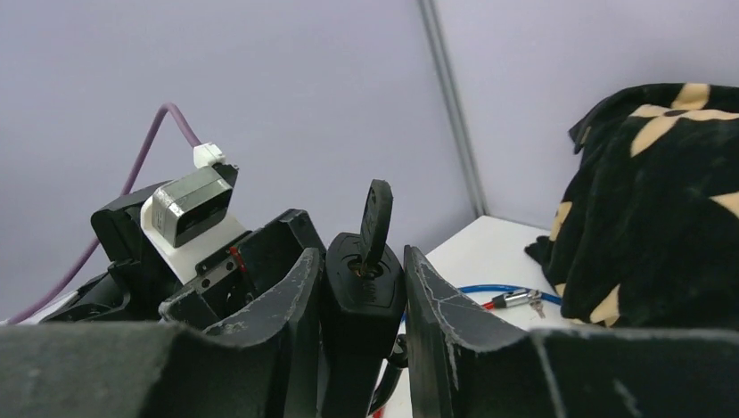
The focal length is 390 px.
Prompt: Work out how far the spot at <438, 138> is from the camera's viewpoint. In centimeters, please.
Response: About 93.5 centimeters

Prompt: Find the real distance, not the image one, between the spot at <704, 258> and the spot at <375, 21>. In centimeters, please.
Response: About 68.0 centimeters

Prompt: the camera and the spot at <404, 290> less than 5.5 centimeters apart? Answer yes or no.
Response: No

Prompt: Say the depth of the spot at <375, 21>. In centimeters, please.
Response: About 79.6 centimeters

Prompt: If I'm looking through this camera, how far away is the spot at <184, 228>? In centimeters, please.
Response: About 24.1 centimeters

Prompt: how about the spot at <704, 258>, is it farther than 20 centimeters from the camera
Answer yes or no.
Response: Yes

